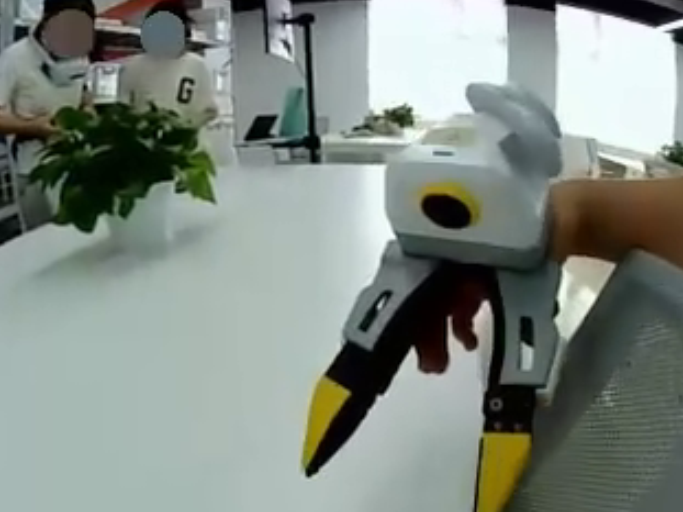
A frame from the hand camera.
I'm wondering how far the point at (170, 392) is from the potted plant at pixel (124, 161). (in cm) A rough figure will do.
Estimated: 52 cm.
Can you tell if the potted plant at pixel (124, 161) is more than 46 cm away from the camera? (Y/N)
Y
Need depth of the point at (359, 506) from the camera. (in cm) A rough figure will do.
It's roughly 27 cm from the lens.
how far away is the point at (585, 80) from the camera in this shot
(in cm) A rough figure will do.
Somewhere near 500 cm.
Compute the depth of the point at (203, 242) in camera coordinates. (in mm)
Somewhere near 874 mm.
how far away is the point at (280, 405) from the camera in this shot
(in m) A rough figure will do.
I'd estimate 0.38 m.
